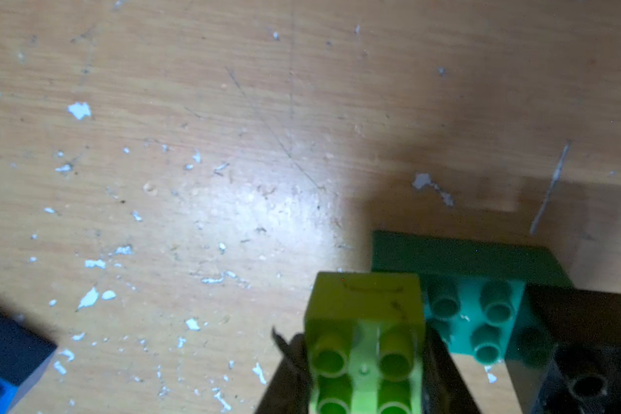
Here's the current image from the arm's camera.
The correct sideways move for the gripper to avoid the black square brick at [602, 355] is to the left.
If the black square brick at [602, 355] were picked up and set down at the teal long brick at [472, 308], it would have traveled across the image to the left.
